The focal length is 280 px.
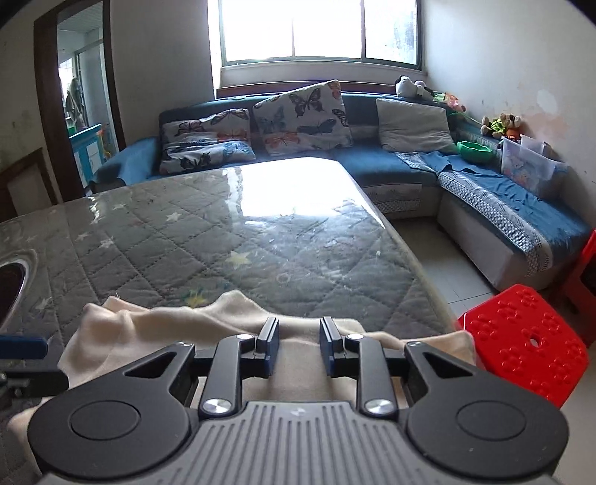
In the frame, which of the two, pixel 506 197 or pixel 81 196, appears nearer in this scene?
pixel 506 197

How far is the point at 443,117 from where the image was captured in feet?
5.66

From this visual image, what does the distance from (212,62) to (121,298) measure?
2086mm

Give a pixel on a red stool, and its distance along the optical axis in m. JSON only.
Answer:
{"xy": [522, 343], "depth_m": 0.366}

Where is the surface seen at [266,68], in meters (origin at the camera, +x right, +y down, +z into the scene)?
(-0.290, -1.769, 2.126)

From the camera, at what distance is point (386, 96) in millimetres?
1793

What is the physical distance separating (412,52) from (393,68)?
0.41 m

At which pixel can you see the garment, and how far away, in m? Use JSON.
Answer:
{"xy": [175, 328], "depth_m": 0.152}

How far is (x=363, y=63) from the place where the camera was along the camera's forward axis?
7.142 feet

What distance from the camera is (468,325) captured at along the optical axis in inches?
16.50

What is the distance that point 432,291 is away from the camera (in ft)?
0.71

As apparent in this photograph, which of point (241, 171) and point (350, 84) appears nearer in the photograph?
point (241, 171)

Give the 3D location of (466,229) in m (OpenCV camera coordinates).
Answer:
(0.883, -0.156, 1.256)

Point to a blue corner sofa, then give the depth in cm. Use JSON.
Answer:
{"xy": [373, 168], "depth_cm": 142.2}

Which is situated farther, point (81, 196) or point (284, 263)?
point (81, 196)

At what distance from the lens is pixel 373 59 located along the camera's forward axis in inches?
88.21

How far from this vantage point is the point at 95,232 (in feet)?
1.07

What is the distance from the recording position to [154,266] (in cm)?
25.9

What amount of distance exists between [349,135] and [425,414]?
6.396 ft

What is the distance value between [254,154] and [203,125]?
1.408ft
